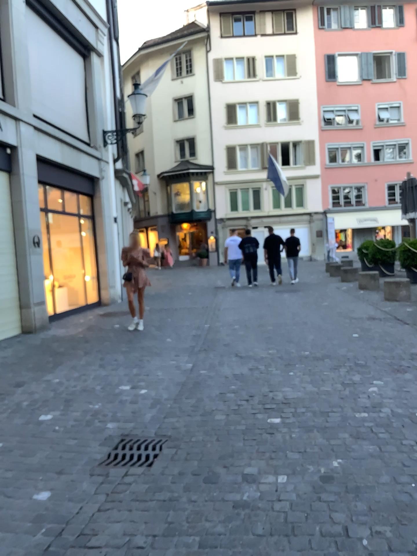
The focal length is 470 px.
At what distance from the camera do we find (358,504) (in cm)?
230

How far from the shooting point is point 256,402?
391 centimetres

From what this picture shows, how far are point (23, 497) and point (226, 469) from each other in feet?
3.78

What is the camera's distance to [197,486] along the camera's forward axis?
2588mm

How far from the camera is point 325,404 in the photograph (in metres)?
3.73

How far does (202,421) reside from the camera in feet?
11.8

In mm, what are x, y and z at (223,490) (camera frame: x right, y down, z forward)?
(87, 1181, 2514)

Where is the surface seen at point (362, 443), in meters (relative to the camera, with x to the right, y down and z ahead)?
(0.99, 1.10, 2.99)

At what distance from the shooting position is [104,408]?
4012mm

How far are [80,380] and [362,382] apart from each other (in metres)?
2.79

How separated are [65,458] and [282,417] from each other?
1.58 m

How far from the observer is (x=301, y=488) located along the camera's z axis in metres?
2.47

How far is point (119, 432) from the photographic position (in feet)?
11.4

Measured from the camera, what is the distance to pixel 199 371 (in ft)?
16.1

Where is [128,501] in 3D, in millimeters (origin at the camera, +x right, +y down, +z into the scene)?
(-425, 1229, 2494)
